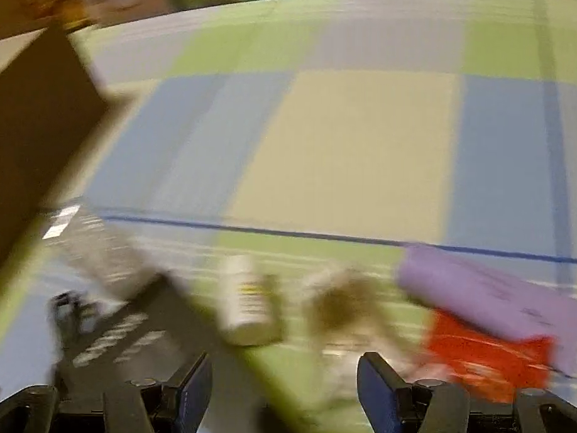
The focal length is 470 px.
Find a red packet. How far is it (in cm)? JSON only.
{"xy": [481, 359], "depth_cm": 19.7}
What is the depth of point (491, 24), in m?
0.379
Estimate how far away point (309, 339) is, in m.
0.255
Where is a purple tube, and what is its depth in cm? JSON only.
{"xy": [487, 293], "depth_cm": 22.1}
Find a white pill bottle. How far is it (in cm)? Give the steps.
Position in the image: (245, 302)
Edges: (231, 256), (253, 345)
Apparent size = sqrt((253 - 231)^2 + (345 - 256)^2) = 92 px
True size: about 5.3 cm
Depth = focal length * true size / apparent size = 470 * 5.3 / 92 = 27.1 cm
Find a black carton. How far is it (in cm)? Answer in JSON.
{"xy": [135, 343], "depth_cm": 22.8}
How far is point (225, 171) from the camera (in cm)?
34.7
